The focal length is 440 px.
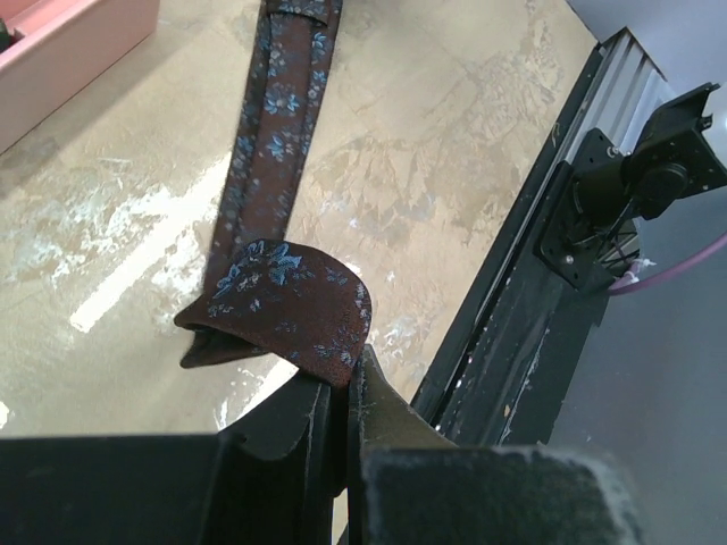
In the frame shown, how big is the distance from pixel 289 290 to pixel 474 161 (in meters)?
0.366

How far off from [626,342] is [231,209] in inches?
17.09

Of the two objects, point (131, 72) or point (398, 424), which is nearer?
point (398, 424)

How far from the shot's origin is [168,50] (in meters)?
0.318

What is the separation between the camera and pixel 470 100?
1.476ft

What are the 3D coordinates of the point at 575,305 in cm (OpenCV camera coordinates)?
(21.1, 3.1, 45.6)

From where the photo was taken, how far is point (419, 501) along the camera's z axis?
31 millimetres

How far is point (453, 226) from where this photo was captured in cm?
41.1

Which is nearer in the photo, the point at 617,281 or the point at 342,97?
the point at 342,97

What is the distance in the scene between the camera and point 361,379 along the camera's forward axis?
0.346 ft

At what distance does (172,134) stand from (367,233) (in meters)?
0.162

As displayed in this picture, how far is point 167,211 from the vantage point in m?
0.299

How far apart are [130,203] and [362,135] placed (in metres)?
0.193

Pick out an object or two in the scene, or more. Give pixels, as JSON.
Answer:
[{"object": "floral maroon tie", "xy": [273, 136]}]

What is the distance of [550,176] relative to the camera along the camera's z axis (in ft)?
1.595

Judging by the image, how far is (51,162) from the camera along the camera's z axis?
0.893 feet

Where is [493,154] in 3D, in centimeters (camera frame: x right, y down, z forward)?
(12.5, -12.4, 45.2)

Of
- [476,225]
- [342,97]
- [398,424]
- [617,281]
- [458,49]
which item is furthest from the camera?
[617,281]
